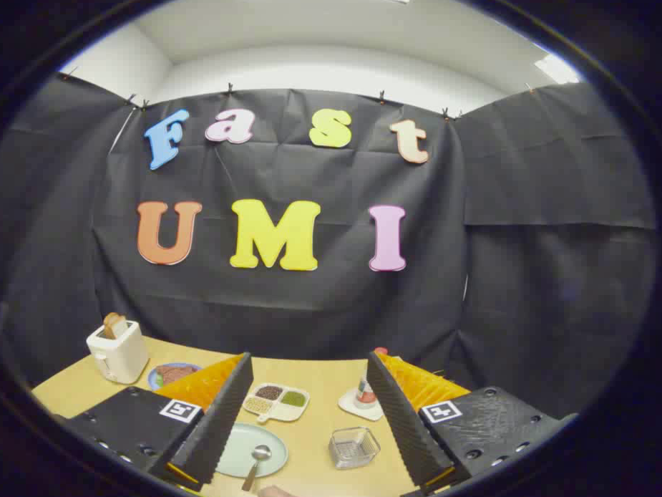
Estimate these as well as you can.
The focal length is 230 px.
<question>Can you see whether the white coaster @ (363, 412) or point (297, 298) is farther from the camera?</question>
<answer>point (297, 298)</answer>
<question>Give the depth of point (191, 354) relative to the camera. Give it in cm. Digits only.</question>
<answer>62.8</answer>
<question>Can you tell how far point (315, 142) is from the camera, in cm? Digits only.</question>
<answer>87.5</answer>
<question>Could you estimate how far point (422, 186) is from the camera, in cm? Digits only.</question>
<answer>93.7</answer>
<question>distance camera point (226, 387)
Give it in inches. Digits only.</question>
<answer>3.3</answer>
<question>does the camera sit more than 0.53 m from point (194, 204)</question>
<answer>Yes.</answer>
